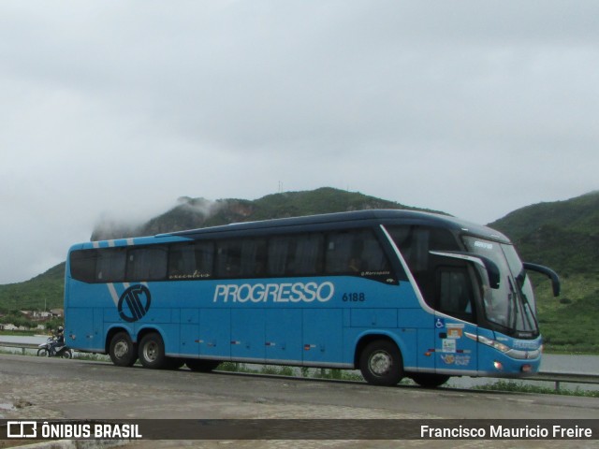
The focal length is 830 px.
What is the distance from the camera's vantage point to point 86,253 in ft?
81.6

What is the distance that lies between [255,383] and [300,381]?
1751 mm

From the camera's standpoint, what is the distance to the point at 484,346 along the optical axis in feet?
52.5

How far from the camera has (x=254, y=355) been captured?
20.4m

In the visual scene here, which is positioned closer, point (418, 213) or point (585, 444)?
point (585, 444)

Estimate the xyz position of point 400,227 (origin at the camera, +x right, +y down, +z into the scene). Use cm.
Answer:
(211, 7, 1738)

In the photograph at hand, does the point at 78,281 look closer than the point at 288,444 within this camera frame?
No

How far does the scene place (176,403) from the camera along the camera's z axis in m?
13.0

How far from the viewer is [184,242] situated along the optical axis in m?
22.1

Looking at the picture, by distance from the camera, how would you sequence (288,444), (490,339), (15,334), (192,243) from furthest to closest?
(15,334) → (192,243) → (490,339) → (288,444)

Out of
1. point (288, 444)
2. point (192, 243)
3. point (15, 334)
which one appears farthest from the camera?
point (15, 334)

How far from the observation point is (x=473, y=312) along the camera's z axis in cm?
1628

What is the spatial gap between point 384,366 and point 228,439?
8.50m

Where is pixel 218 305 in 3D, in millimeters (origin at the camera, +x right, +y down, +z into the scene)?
(-2069, 2069, 21188)

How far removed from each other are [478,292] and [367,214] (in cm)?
310

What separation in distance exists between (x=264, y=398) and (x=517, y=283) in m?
6.08

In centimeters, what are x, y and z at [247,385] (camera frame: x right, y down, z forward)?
(-107, 332, 1705)

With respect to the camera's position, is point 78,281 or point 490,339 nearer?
point 490,339

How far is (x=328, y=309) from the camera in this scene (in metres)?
18.5

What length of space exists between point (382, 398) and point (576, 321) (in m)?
38.5

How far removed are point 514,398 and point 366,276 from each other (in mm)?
4196

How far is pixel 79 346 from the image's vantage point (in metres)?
24.9

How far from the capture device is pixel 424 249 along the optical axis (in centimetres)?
1695
